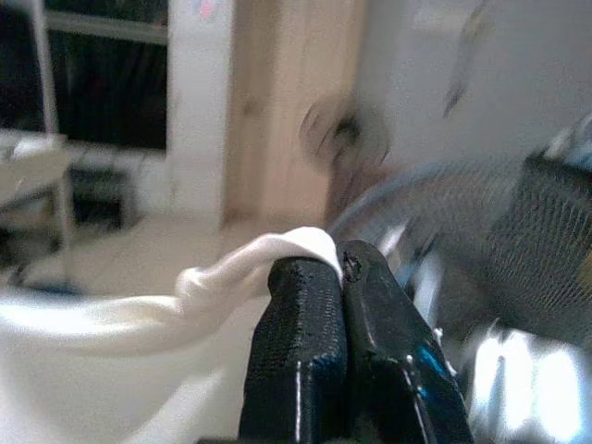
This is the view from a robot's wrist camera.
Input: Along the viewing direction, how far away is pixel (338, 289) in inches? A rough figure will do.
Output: 3 inches.
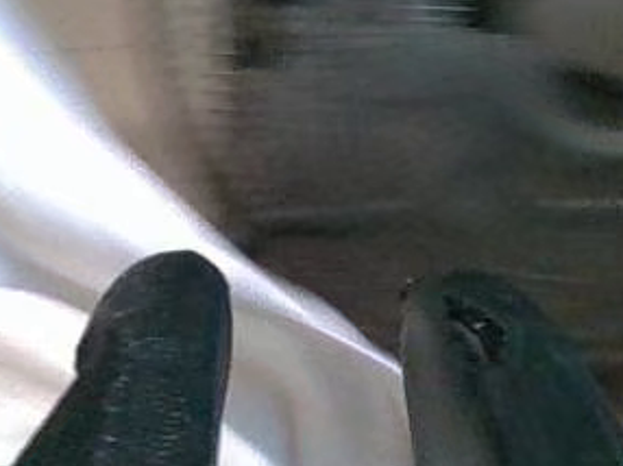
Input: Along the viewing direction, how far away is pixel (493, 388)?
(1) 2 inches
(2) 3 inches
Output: 2
